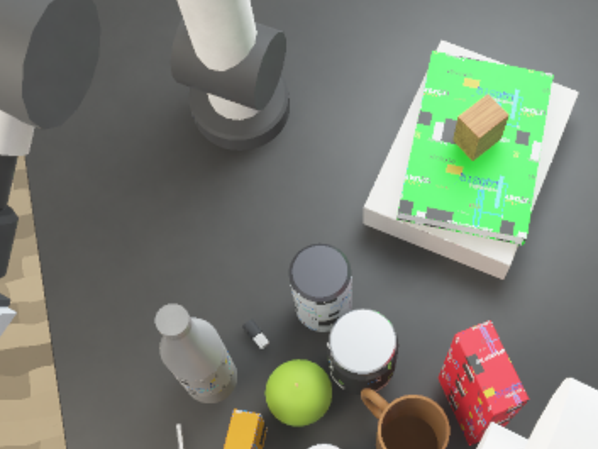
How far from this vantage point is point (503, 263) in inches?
39.73

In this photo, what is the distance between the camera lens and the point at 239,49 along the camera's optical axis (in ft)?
3.241

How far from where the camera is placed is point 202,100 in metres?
1.130

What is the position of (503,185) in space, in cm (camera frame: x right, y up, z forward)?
(23.8, 4.6, 102.2)

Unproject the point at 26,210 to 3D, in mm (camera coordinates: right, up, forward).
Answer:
(-591, 26, 2039)

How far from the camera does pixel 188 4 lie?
908 millimetres

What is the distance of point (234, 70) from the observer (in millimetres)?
1011

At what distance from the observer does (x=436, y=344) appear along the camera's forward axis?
1.027 m

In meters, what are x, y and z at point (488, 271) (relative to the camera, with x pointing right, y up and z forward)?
(0.228, -0.056, 1.051)

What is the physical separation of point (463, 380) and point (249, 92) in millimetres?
398

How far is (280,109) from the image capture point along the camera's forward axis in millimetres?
1120

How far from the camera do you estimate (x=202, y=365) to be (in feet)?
2.897

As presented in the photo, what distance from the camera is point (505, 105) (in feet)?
3.486
